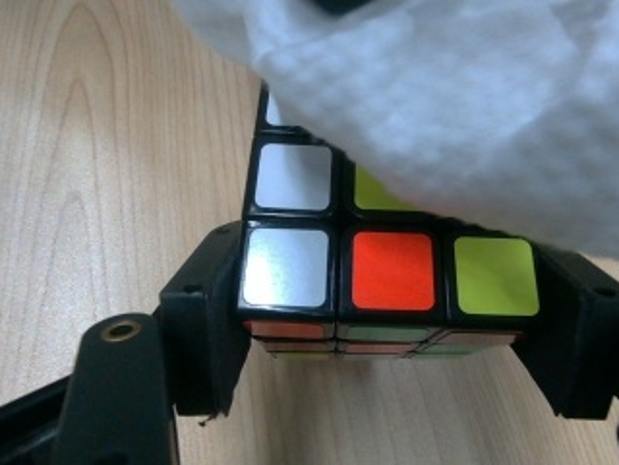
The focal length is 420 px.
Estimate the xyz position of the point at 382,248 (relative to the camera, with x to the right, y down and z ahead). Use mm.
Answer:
(12, 3, 70)

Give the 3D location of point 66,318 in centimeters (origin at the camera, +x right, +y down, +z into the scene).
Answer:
(-7.8, 2.8, 14.0)

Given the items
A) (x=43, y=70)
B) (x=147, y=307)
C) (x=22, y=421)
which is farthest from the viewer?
(x=43, y=70)

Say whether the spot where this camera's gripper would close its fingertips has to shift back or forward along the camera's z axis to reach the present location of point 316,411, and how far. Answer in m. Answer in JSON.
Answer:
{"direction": "forward", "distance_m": 0.033}

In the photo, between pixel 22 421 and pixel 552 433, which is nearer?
pixel 22 421

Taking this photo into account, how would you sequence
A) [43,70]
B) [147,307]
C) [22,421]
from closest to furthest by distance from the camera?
[22,421]
[147,307]
[43,70]

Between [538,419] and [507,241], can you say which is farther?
[538,419]

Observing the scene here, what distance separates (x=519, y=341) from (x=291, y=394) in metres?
0.090

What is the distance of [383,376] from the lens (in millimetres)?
153

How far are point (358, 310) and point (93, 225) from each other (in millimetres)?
121

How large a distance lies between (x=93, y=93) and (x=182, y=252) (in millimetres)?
75

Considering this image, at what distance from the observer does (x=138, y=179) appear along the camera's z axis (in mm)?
161

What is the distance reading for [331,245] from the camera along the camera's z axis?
7.0cm

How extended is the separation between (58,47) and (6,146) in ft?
0.157

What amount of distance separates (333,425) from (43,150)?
143 millimetres

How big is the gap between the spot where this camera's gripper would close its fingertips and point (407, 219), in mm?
41

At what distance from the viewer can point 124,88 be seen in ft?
0.570

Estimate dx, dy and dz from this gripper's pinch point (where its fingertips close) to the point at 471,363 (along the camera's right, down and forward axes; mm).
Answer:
(48, 45, 49)

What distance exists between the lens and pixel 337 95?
6.4 centimetres

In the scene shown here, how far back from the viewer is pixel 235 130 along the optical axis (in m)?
0.176

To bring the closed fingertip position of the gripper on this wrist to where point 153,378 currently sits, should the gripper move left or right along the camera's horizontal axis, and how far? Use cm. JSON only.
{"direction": "left", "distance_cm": 3.3}

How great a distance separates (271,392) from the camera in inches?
5.67

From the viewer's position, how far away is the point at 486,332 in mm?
67

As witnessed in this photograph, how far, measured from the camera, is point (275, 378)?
0.479 ft

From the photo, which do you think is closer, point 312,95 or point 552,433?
point 312,95

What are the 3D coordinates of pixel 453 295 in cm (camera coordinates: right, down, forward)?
(2.3, 1.0, 6.6)

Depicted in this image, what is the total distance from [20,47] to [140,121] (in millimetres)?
55
